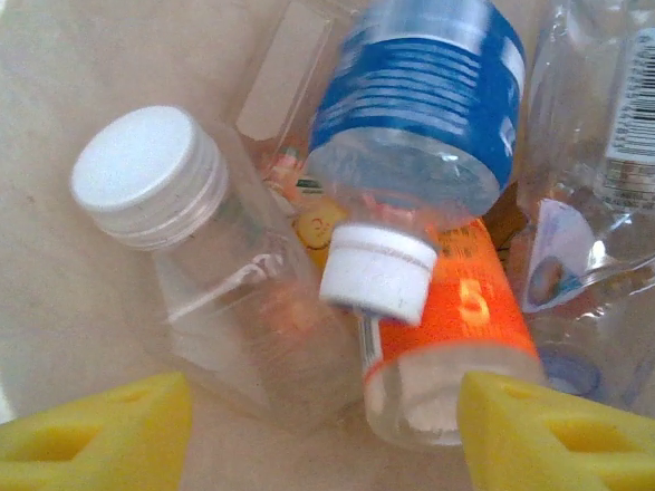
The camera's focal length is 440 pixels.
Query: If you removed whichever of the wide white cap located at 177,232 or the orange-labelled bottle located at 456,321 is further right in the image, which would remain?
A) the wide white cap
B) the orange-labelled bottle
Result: A) the wide white cap
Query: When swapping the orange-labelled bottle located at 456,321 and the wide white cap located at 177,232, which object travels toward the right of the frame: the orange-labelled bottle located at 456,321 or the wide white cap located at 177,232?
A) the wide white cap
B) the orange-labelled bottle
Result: A) the wide white cap
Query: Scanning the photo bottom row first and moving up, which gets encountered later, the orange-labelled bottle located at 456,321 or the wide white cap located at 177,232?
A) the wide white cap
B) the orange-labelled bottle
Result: A) the wide white cap
